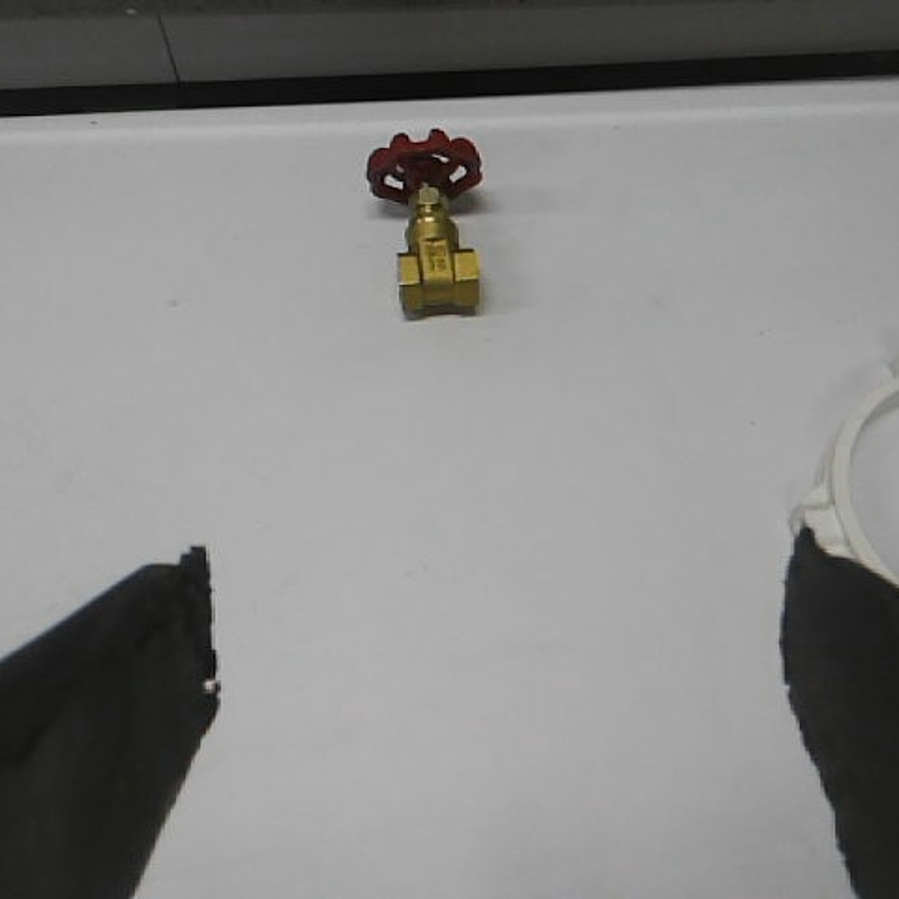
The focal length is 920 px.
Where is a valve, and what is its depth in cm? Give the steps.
Location: (418, 173)
Edges: (424, 141), (424, 315)
Apparent size = 315 − 141 = 174 px
True size ≈ 7.4 cm
Distance from the camera = focal length × true size ÷ apparent size = 920 × 7.4 ÷ 174 = 39.1 cm
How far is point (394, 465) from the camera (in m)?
0.37
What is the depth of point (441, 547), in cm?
35.3
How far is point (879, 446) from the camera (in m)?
0.38
